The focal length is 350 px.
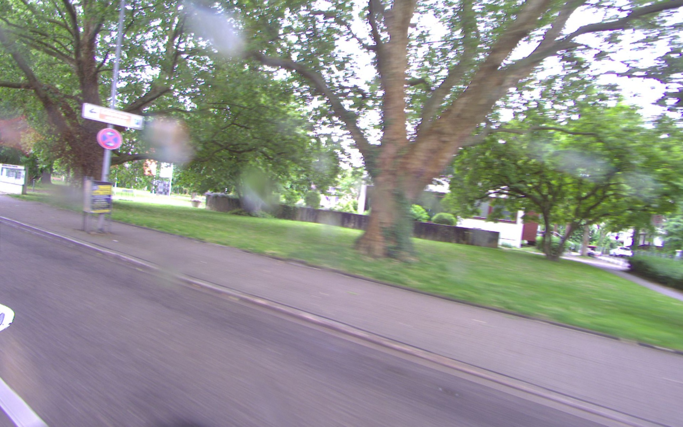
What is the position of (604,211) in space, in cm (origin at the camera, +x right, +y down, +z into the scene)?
(1416, -60, 1901)

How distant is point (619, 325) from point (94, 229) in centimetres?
1425

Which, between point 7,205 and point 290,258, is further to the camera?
point 7,205

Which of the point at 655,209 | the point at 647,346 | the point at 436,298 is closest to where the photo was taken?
the point at 647,346

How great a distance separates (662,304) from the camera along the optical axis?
8.94 m

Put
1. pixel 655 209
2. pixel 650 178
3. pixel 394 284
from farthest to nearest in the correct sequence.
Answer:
pixel 655 209, pixel 650 178, pixel 394 284

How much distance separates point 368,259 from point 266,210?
2534cm

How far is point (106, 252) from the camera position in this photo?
8.30 metres

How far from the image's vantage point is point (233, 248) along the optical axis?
10.4m

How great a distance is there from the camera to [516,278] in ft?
33.7

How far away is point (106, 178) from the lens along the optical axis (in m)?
20.1

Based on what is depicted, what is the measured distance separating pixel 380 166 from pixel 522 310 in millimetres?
5216

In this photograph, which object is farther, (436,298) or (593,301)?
(593,301)

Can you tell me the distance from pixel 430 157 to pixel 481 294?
3.88 metres

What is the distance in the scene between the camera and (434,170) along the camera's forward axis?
35.5 ft

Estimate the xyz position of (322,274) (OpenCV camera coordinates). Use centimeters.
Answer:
(-49, 116, 825)

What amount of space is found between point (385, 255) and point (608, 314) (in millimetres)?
5056

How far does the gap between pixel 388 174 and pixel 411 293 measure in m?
3.75

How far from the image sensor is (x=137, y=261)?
761 cm

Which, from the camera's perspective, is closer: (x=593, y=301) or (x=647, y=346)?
(x=647, y=346)

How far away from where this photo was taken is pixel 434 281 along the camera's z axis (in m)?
7.86

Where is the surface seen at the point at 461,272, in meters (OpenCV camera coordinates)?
(3.10, 1.24, 9.20)

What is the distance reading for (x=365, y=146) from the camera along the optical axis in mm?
10280
